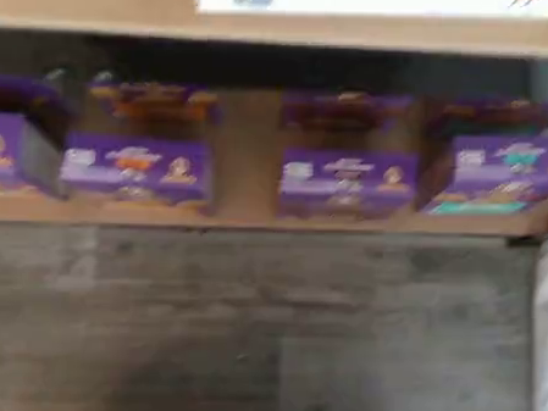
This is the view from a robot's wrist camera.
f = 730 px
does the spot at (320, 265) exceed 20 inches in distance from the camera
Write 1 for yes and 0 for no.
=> 1
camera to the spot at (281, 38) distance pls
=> 12 inches
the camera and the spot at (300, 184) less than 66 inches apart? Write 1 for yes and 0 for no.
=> 1
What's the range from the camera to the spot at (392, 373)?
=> 39 inches
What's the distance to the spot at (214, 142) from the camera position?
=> 38 inches
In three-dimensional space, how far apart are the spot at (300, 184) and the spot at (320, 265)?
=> 12 inches
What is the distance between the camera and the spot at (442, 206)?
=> 35 inches
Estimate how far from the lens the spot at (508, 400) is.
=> 39 inches
